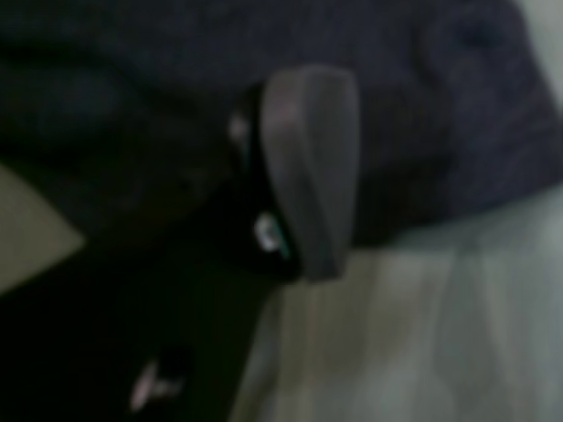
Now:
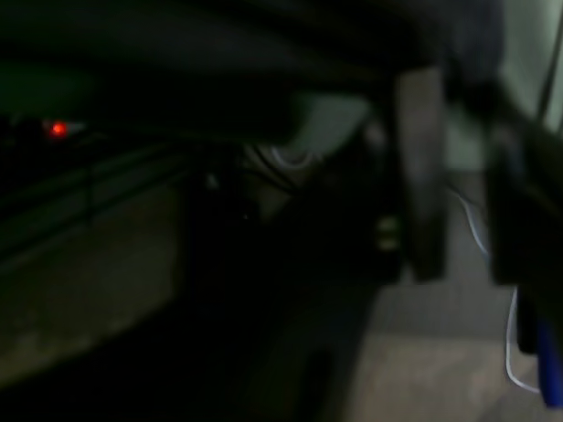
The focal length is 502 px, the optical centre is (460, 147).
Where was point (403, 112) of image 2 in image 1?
moved
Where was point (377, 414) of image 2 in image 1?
out of view
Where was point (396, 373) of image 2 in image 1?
out of view
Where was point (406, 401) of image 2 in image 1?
out of view
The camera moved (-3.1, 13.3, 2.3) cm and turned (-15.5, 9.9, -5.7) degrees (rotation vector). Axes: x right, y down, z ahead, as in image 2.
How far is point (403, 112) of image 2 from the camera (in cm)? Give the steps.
Same point in image 1: it moved, so can't triangulate
Estimated depth ≈ 10.0 cm
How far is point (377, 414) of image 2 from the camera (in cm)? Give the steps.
Same point in image 1: out of view, so can't triangulate
Estimated depth ≈ 97.9 cm
